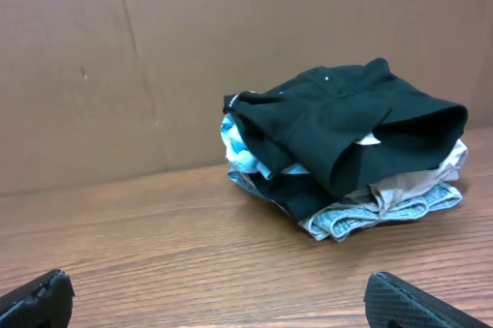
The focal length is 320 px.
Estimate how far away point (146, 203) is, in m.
0.546
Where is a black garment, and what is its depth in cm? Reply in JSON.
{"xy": [301, 121], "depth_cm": 32.8}
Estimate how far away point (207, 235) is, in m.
0.434
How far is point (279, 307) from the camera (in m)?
0.307
